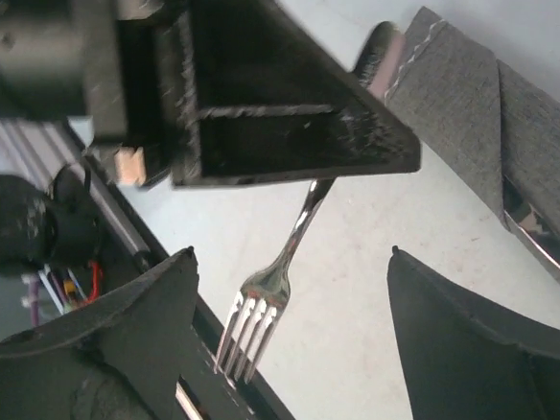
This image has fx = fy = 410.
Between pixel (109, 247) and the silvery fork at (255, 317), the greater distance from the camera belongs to pixel (109, 247).
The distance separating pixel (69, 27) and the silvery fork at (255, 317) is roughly 13 cm.
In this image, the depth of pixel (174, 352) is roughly 12 cm.
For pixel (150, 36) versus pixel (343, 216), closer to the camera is pixel (150, 36).
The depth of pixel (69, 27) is 12 cm.
